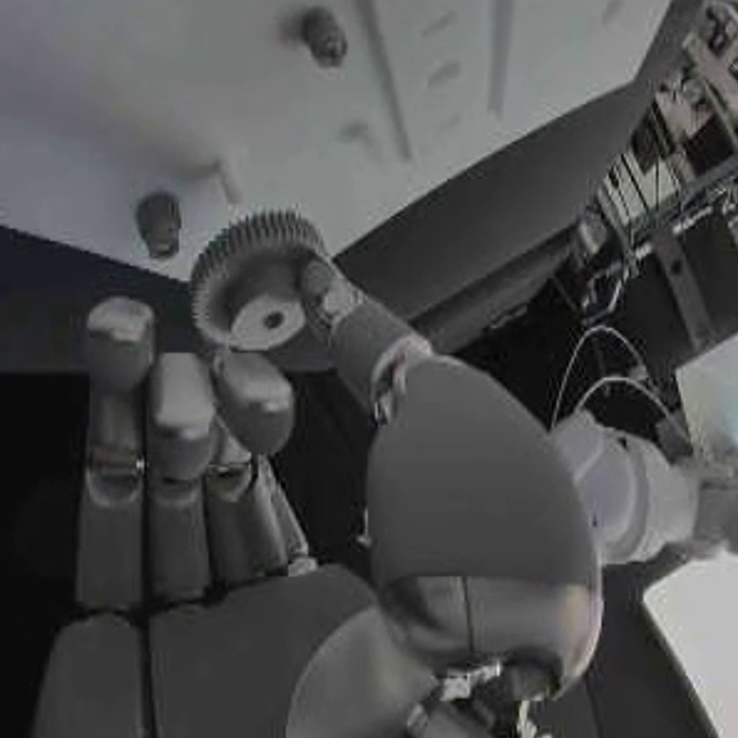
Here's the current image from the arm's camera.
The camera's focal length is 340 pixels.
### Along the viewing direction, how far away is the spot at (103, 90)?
76 millimeters

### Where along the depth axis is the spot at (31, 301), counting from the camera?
128 millimeters

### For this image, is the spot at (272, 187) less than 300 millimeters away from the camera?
yes

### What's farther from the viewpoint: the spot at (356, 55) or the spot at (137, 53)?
the spot at (356, 55)

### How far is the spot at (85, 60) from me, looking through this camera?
64 millimeters

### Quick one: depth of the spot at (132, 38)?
69 millimeters

